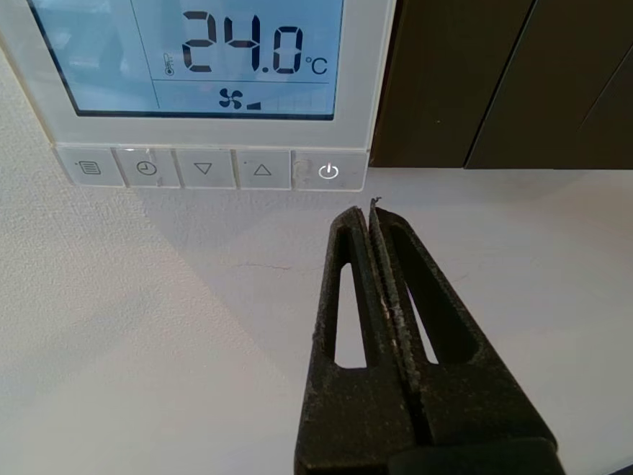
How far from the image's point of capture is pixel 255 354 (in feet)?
0.79

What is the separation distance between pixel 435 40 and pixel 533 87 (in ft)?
0.10

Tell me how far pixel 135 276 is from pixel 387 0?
0.486 ft

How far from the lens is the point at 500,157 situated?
0.444 feet

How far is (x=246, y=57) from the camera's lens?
10.3 cm

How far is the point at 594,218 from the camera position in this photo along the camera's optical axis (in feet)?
0.58

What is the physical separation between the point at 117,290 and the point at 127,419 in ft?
0.47

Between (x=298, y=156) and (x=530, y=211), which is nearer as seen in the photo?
(x=298, y=156)

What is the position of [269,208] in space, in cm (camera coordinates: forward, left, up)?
(16.6, 1.7, 1.0)

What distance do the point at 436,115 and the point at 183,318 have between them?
15.0 cm

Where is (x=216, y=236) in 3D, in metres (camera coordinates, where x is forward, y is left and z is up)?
(0.176, 0.038, 0.000)

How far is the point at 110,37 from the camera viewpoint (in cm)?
9.8

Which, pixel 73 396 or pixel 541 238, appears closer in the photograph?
pixel 541 238

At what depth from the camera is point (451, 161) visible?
137 mm

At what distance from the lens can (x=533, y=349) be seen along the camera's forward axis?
0.25 m

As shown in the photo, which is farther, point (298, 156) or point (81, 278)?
point (81, 278)

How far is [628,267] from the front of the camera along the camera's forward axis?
0.660ft

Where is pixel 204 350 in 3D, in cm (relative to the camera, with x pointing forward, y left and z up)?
(23.7, 5.8, -5.9)

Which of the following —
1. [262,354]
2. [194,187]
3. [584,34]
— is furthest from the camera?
[262,354]

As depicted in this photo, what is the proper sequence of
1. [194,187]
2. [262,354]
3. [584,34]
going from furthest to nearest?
[262,354] > [194,187] > [584,34]

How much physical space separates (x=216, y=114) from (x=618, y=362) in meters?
0.28

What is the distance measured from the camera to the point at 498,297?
214 mm

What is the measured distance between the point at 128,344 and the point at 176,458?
17.9 cm
